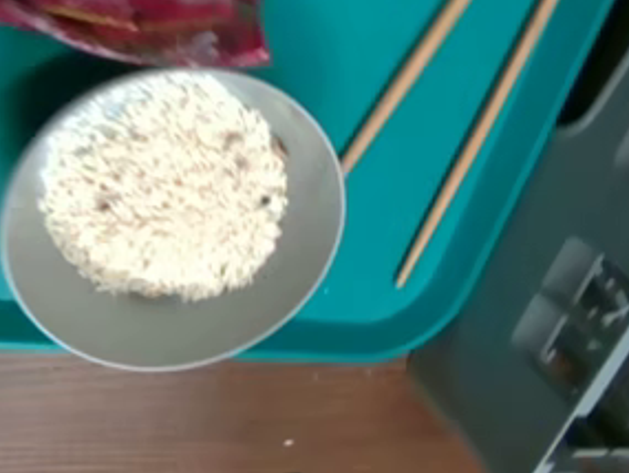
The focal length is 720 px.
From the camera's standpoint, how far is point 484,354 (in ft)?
1.166

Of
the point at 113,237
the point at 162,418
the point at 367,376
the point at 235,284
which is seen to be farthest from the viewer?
the point at 367,376

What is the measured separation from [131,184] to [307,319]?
124mm

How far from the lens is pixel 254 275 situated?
300 millimetres

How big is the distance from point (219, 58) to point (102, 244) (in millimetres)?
95

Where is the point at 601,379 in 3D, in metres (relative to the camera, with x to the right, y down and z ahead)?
(0.122, 0.060, 0.301)

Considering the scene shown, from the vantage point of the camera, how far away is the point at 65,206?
269 mm

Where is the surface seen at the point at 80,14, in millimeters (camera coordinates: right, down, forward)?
(-73, -69, 226)

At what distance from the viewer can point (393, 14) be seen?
0.288m

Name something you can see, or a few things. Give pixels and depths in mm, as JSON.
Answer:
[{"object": "grey-green bowl", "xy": [171, 217], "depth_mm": 277}]

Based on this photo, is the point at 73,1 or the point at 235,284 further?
the point at 235,284

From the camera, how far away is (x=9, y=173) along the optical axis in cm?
26.5

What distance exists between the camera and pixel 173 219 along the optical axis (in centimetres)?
27.7

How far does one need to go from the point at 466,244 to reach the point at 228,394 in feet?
0.468

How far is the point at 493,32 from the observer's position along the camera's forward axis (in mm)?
310

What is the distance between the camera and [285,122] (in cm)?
27.0

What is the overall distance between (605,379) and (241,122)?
18.6 cm

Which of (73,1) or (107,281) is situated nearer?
(73,1)
